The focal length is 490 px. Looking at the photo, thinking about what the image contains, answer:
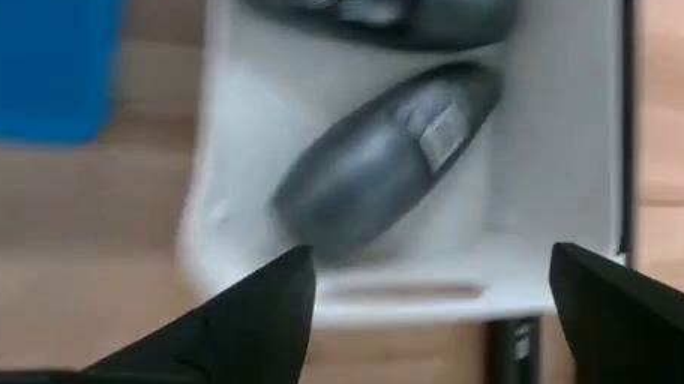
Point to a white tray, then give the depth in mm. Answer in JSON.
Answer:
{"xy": [401, 269], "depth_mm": 213}

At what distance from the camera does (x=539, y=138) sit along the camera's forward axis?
20.1 centimetres

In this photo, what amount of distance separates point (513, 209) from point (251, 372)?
0.561 feet

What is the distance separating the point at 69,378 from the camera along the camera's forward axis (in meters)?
0.039

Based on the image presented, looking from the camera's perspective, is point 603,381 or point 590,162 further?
point 590,162

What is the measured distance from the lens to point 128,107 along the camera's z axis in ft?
0.654

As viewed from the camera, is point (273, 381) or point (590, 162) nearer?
point (273, 381)

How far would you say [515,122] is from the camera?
0.210m

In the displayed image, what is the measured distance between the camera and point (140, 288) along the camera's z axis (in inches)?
7.91

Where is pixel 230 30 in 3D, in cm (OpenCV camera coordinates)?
(-4.6, -6.7, 20.7)

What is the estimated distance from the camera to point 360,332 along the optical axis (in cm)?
22.0

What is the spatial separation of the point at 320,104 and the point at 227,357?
163mm

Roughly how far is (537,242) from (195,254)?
14.3cm

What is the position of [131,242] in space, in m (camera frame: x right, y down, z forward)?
(-0.082, 0.019, 0.200)

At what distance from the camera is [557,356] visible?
0.241 m

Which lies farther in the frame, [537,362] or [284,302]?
[537,362]

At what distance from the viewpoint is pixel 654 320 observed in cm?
6.7

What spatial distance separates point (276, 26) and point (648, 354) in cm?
18.7
